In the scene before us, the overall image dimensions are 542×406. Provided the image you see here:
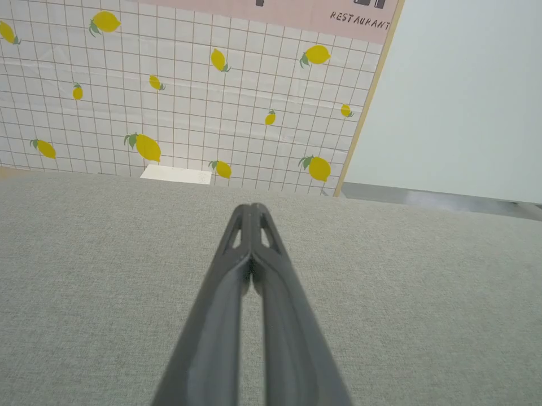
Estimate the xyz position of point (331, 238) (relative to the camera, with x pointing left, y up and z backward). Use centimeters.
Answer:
(-7.7, -4.5, -36.8)

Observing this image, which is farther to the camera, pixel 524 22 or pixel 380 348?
pixel 524 22

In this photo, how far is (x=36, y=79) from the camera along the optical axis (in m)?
0.709

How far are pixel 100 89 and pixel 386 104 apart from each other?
0.988m

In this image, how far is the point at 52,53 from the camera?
2.232 feet

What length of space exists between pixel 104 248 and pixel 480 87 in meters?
1.334

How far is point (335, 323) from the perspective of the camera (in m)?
0.257

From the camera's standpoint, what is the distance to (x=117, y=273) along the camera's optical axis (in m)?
0.250

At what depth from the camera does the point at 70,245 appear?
0.268 meters

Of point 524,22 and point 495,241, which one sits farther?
point 524,22

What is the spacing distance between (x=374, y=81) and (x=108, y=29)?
2.564 ft

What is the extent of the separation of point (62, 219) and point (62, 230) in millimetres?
24

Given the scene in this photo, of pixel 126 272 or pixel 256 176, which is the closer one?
pixel 126 272

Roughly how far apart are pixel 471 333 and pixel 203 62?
31.98 inches

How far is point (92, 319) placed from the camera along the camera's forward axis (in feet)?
0.684

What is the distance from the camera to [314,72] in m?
0.816

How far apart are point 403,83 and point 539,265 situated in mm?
808

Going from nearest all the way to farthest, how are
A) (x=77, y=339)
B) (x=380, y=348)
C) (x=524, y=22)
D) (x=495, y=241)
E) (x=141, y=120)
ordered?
(x=77, y=339) → (x=380, y=348) → (x=495, y=241) → (x=141, y=120) → (x=524, y=22)

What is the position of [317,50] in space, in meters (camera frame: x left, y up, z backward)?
(-0.131, 0.441, -0.785)

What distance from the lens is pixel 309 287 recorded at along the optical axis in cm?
28.5

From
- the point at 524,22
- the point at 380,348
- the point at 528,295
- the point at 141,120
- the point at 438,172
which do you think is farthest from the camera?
the point at 438,172

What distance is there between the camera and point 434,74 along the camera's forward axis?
101.8 cm

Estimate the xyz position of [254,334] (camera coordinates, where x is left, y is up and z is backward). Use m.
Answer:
(0.014, -0.107, -0.226)
